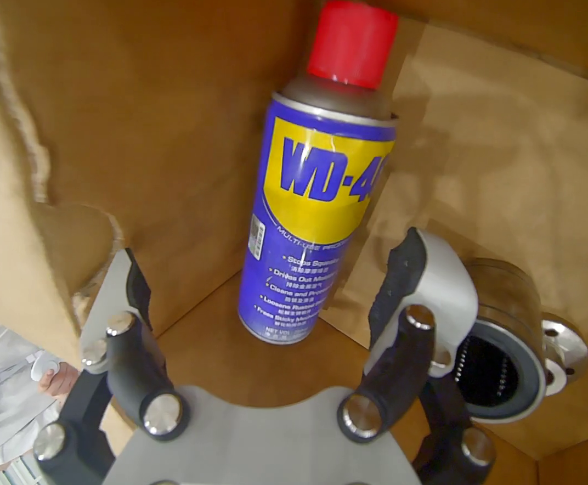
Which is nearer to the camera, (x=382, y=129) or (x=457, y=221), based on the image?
(x=382, y=129)

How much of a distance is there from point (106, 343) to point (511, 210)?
185 millimetres

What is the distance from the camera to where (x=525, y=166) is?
0.411ft

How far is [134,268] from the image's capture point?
10.1cm

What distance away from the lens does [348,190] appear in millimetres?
119

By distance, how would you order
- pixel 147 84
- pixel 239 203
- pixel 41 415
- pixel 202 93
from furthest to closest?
1. pixel 41 415
2. pixel 239 203
3. pixel 202 93
4. pixel 147 84

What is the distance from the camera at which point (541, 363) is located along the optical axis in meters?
0.093

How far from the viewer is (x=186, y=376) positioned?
6.77 inches

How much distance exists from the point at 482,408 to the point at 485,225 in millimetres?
90

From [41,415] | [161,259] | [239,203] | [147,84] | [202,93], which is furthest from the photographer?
[41,415]

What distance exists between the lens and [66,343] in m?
0.123

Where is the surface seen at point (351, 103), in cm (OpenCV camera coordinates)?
(2.3, -5.6, 10.4)

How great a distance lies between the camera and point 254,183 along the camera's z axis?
18.4cm

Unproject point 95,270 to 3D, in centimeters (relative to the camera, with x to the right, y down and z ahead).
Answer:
(-8.7, 1.2, 10.6)

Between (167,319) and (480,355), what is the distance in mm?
185

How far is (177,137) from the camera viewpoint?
0.346ft

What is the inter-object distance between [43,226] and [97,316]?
35mm

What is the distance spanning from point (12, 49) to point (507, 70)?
0.177 meters

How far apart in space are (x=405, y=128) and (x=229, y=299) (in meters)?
0.184

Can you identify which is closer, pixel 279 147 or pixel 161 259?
pixel 279 147

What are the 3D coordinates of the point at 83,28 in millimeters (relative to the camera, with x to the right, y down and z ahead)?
(-56, -57, 59)

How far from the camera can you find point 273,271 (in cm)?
14.6

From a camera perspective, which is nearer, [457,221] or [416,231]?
[416,231]
